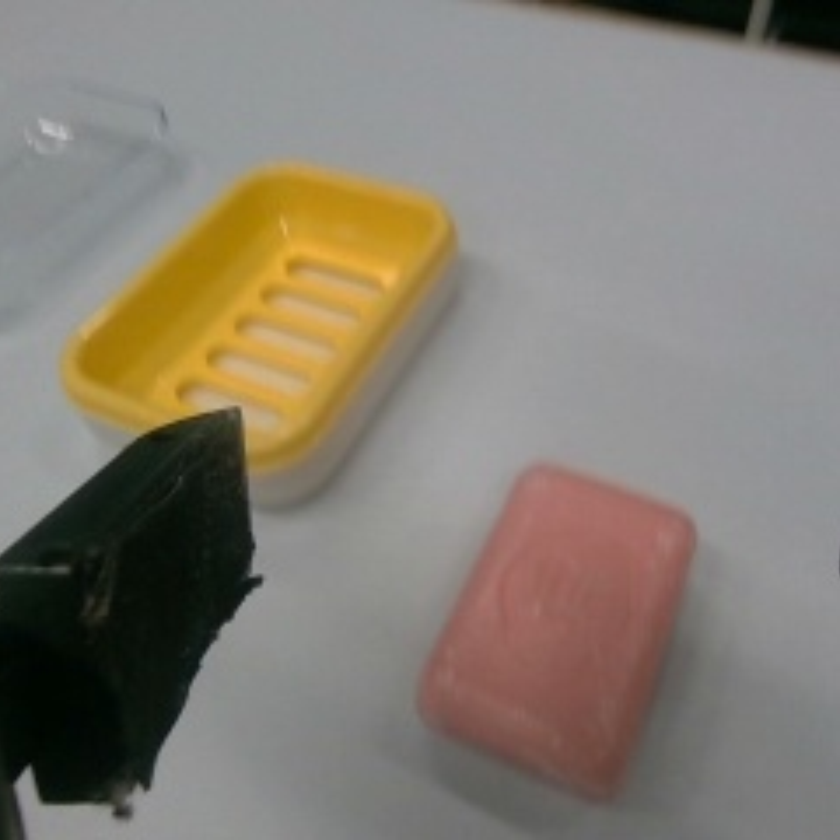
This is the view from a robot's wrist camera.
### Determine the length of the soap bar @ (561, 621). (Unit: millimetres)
I'd say 76 mm.

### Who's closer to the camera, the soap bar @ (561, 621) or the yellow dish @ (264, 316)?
The soap bar, I think.

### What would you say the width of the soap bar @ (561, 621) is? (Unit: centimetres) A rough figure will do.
It measures about 5 cm.

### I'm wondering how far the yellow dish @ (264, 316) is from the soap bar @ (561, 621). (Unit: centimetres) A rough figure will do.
Estimated: 16 cm.

